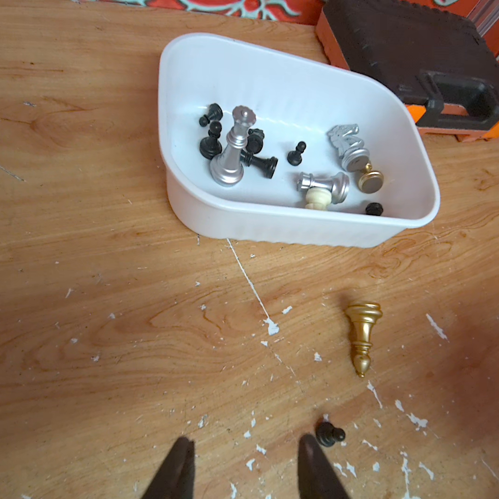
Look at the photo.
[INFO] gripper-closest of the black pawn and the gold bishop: The black pawn.
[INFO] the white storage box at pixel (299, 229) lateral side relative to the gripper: Right.
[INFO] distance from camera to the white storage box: 250 mm.
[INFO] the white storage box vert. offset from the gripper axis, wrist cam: 4 mm up.
